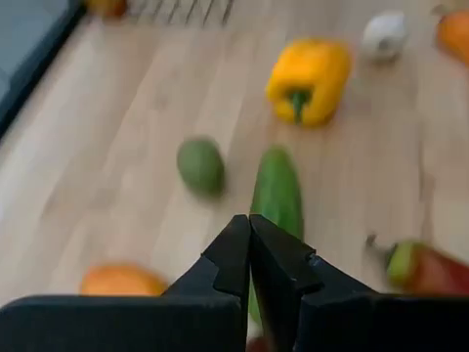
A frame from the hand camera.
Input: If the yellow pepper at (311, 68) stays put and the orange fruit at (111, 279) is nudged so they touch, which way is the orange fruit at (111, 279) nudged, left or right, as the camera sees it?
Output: right
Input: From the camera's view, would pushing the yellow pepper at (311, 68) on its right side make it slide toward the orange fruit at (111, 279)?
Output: yes
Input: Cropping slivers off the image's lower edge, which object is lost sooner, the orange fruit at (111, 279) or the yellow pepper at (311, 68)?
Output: the orange fruit
